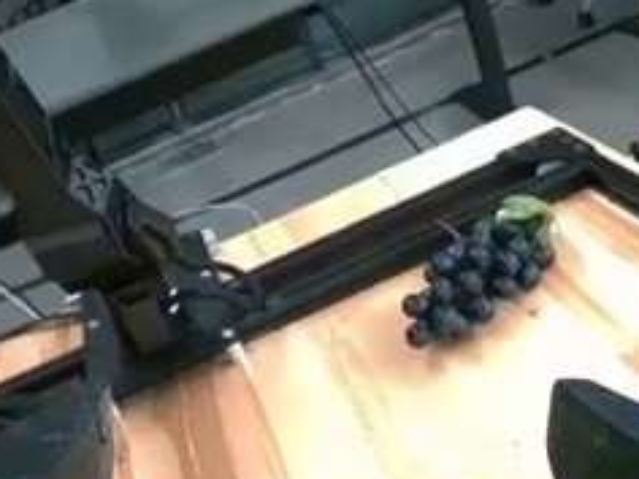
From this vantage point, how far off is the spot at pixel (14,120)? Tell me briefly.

Depth: 535 mm.

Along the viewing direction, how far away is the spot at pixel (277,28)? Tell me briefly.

1011 mm, roughly.

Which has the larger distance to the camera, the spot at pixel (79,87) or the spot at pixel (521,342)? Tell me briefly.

The farther one is the spot at pixel (79,87).

